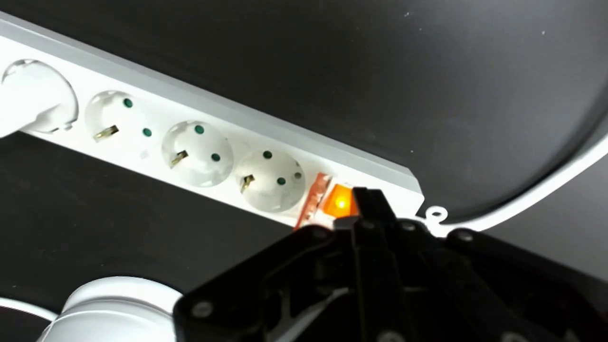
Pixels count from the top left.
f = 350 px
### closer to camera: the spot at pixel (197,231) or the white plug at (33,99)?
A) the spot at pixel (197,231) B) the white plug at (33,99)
B

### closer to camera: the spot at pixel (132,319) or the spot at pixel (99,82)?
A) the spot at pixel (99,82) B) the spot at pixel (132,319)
A

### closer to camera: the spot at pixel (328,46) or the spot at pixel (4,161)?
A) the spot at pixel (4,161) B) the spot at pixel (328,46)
B

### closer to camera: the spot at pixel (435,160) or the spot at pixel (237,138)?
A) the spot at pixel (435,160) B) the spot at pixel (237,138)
B

